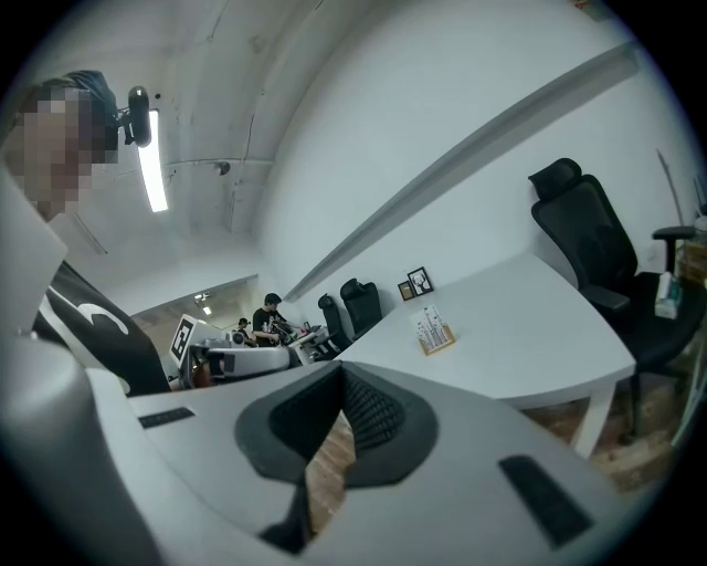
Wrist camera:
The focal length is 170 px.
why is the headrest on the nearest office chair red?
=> It isn't red, it's black.
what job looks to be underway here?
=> Someone seems to be holding or moving the gripper near a desk, but no clear task is visible yet.
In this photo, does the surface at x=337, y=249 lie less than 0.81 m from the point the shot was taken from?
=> No.
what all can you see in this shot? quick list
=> gripper, white desk, black office chairs, small frames, printed card on a stand, people, ceiling light
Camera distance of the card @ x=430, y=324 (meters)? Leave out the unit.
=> 0.46
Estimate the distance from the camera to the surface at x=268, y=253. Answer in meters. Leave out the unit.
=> 2.62
